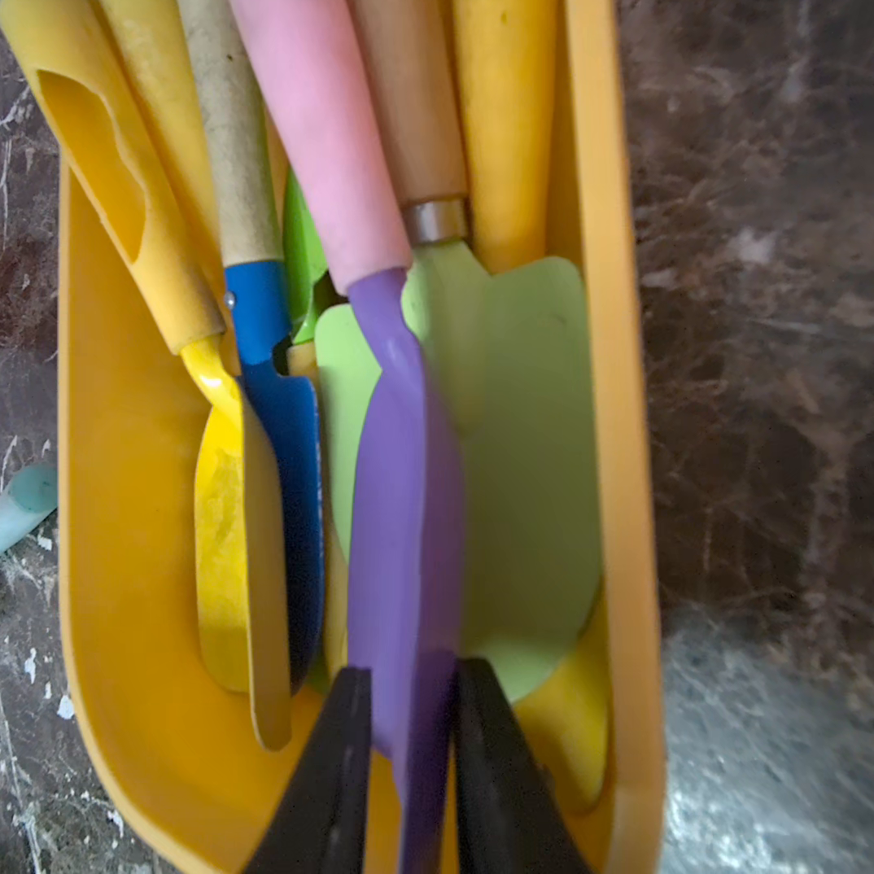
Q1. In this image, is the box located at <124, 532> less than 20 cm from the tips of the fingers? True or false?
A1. True.

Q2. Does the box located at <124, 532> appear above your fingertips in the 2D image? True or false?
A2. True.

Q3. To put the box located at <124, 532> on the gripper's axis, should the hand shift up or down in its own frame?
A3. Down.

